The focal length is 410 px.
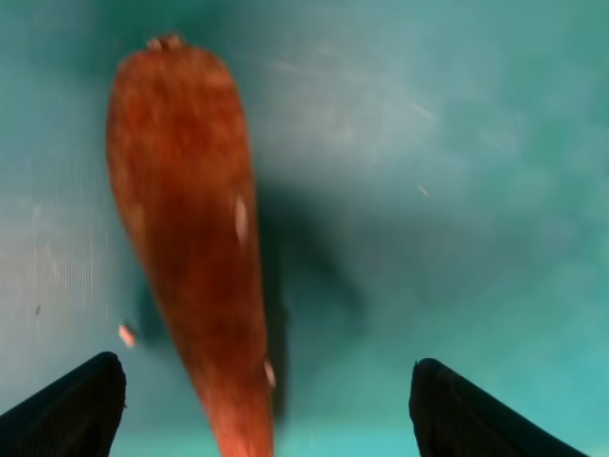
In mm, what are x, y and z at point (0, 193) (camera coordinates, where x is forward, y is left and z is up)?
(84, 66, 8)

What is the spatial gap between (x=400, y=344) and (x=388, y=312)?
0.012 m

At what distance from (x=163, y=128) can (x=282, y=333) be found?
66mm

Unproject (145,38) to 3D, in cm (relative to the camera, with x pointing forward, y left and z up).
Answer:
(8.0, 3.2, 3.8)

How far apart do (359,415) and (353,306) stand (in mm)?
40

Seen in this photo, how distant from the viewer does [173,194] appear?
0.232ft

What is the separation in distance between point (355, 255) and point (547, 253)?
0.187 ft

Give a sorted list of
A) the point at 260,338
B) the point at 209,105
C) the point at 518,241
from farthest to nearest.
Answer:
1. the point at 518,241
2. the point at 260,338
3. the point at 209,105

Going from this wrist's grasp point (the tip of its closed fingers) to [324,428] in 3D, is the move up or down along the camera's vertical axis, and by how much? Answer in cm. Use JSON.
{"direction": "down", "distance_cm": 2.8}

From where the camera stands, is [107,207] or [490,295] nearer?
[107,207]

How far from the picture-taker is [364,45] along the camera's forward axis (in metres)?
0.090

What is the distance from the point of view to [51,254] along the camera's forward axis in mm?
91

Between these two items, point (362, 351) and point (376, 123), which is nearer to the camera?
point (376, 123)

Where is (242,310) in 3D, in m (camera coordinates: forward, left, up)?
(0.085, 0.013, -0.017)

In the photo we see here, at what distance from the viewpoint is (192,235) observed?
74 mm

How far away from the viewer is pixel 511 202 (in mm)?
113

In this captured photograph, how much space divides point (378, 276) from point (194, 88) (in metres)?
0.068

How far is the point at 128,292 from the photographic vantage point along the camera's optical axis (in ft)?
0.323

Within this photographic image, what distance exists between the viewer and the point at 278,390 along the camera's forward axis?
0.119 metres

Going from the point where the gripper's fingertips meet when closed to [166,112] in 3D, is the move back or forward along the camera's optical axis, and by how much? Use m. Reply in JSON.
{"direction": "back", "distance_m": 0.027}

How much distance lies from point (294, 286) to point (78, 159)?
60mm

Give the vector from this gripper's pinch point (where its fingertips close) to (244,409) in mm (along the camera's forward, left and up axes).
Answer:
(1, 5, -8)

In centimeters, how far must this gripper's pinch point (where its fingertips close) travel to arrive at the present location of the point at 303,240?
3.3

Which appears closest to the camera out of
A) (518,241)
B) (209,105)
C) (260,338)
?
(209,105)

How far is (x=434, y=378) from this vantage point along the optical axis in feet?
0.295

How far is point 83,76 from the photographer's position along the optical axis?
0.080m

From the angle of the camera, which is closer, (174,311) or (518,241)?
(174,311)
